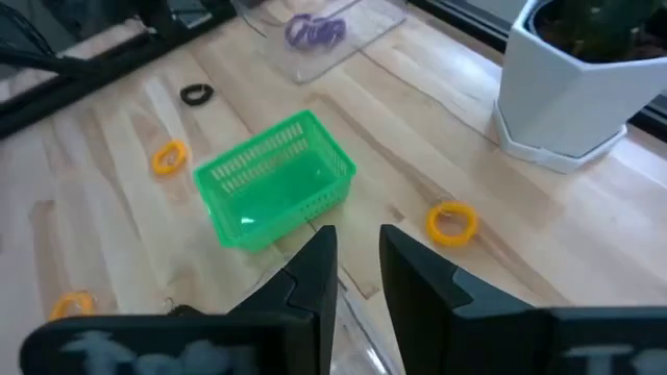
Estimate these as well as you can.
In the image, going from the purple keychain near column 320, row 31 to the orange keychain near column 165, row 166, is the direction up or down?
Answer:
Down
The orange keychain near column 165, row 166: which way does the purple keychain near column 320, row 31 have to move to get there, right or left?
Answer:
Left
Assess: is the orange keychain near column 165, row 166 narrow enough for a finger spread of 0.04 meters? Write 1 for yes and 0 for no.
Answer:
0
